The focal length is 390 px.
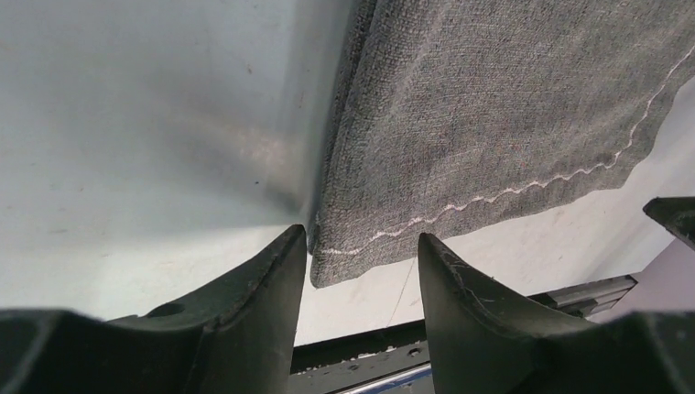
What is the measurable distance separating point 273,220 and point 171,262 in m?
0.04

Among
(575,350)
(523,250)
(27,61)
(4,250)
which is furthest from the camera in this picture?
(523,250)

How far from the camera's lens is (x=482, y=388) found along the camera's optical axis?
64 mm

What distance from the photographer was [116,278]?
13.4 centimetres

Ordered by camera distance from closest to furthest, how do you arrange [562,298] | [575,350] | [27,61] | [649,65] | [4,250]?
[575,350] → [27,61] → [4,250] → [649,65] → [562,298]

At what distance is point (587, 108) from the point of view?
20.3 cm

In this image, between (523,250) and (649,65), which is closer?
(649,65)

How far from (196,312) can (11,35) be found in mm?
68

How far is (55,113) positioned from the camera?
0.10 metres

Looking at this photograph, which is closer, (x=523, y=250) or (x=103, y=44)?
(x=103, y=44)

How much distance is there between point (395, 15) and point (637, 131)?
0.23 meters

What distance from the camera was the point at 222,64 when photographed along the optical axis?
0.11m

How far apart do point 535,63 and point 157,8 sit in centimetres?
14.0

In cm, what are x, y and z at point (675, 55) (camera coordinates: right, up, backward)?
(18.8, 8.1, -21.4)

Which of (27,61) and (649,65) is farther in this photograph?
(649,65)

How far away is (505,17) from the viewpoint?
13.5 cm

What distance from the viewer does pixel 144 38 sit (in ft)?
0.31

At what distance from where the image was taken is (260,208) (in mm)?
145

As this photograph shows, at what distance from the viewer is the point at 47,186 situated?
10.4 cm

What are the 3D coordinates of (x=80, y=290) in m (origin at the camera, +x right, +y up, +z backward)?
(-0.086, -0.030, -0.129)

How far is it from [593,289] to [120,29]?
0.66 metres

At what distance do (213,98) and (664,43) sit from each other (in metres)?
0.23

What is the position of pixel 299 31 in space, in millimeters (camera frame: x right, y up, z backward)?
(-13, 47, -111)
